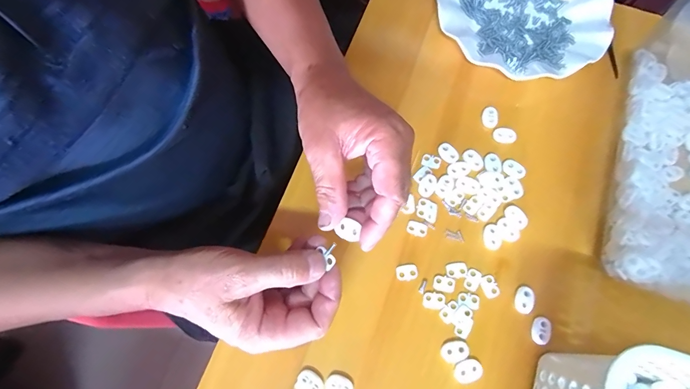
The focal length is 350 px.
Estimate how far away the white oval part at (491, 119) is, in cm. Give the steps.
Opposite edges: (489, 106), (489, 128)
True size ~ 2.3 cm
Apparent size = 128 - 106 = 22 px
Depth = focal length * true size / apparent size = 350 * 2.3 / 22 = 36.6 cm
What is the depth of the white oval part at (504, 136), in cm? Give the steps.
Opposite edges: (492, 135), (517, 135)
True size ~ 2.5 cm
Apparent size = 517 - 492 = 25 px
Depth = focal length * true size / apparent size = 350 * 2.5 / 25 = 35.0 cm
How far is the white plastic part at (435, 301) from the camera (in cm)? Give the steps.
Opposite edges: (422, 300), (445, 300)
True size ~ 2.0 cm
Apparent size = 445 - 422 = 23 px
Depth = focal length * true size / apparent size = 350 * 2.0 / 23 = 30.4 cm
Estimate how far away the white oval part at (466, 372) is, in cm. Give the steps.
Opposite edges: (453, 371), (483, 371)
True size ~ 2.5 cm
Apparent size = 483 - 453 = 30 px
Depth = focal length * true size / apparent size = 350 * 2.5 / 30 = 29.2 cm
